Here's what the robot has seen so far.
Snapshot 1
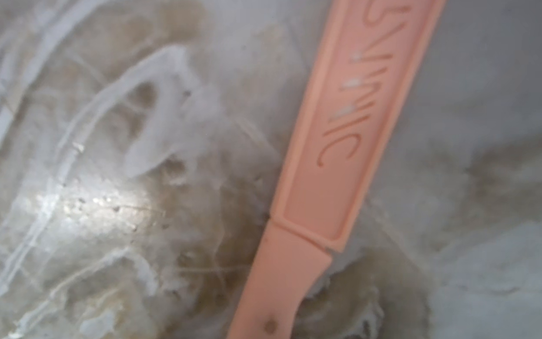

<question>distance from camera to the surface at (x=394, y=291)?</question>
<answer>The surface at (x=394, y=291) appears at a camera distance of 8.8 cm.</answer>
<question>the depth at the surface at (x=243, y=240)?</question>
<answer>The distance from the camera to the surface at (x=243, y=240) is 7.8 cm.</answer>
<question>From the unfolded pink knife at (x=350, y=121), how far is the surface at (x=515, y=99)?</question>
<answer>The straight-line distance between the unfolded pink knife at (x=350, y=121) and the surface at (x=515, y=99) is 3.9 cm.</answer>
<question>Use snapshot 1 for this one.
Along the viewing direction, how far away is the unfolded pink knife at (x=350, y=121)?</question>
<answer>The distance between the lens and the unfolded pink knife at (x=350, y=121) is 6.6 cm.</answer>
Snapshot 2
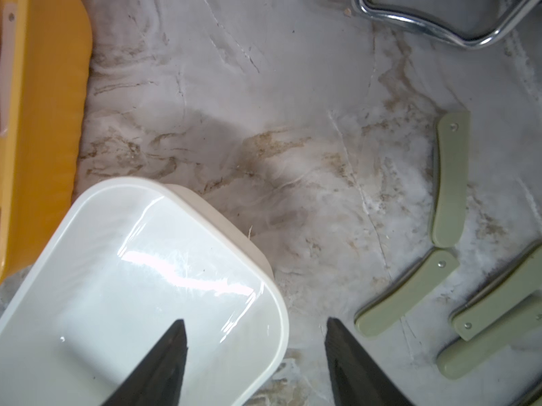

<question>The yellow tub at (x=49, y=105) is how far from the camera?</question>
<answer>The camera sees the yellow tub at (x=49, y=105) at a depth of 14.4 cm.</answer>
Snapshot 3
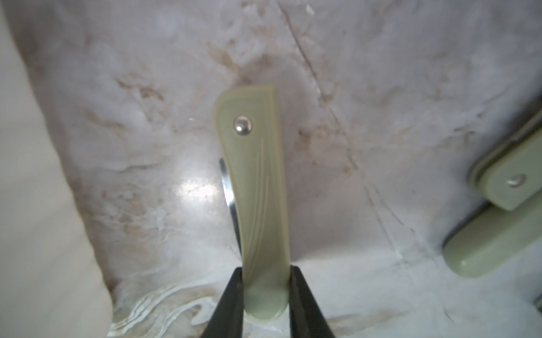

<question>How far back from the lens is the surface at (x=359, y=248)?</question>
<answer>The z-distance from the camera to the surface at (x=359, y=248) is 10.1 cm.</answer>
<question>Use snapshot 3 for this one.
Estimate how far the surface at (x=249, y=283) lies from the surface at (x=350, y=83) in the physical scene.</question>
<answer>The distance separating the surface at (x=350, y=83) and the surface at (x=249, y=283) is roughly 8.3 cm.</answer>
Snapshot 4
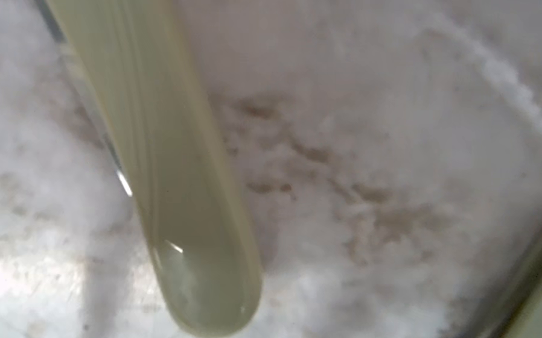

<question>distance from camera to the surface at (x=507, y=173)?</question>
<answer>From where the picture was taken, the surface at (x=507, y=173) is about 10.0 cm away.</answer>
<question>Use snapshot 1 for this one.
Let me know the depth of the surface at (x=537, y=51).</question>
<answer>Seen from the camera, the surface at (x=537, y=51) lies at a depth of 7.3 cm.</answer>
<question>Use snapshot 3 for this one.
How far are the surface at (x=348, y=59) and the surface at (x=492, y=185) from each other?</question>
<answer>The surface at (x=492, y=185) lies at a distance from the surface at (x=348, y=59) of about 7.5 cm.</answer>
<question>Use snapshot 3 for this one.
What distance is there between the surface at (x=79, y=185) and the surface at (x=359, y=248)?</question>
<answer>From the surface at (x=79, y=185) to the surface at (x=359, y=248) it is 13.6 cm.</answer>
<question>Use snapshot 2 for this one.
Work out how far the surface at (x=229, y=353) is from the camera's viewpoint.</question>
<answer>Seen from the camera, the surface at (x=229, y=353) lies at a depth of 20.9 cm.</answer>
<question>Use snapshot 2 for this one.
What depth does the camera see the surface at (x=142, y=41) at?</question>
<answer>Measured from the camera, the surface at (x=142, y=41) is 17.9 cm away.</answer>
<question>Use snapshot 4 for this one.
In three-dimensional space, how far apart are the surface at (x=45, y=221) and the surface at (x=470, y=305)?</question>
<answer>As the crow flies, the surface at (x=45, y=221) to the surface at (x=470, y=305) is 10.5 cm.</answer>
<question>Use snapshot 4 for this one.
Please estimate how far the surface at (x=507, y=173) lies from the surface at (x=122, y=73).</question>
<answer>A string stretched from the surface at (x=507, y=173) to the surface at (x=122, y=73) would measure 8.5 cm.</answer>
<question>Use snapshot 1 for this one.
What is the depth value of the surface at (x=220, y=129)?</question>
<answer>The distance from the camera to the surface at (x=220, y=129) is 6.8 cm.</answer>
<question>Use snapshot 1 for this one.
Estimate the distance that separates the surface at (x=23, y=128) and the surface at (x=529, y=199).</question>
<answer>The distance from the surface at (x=23, y=128) to the surface at (x=529, y=199) is 12.5 cm.</answer>
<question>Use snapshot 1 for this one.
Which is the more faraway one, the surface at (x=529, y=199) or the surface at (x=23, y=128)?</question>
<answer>Given the surface at (x=529, y=199) and the surface at (x=23, y=128), the farther one from the lens is the surface at (x=529, y=199).</answer>
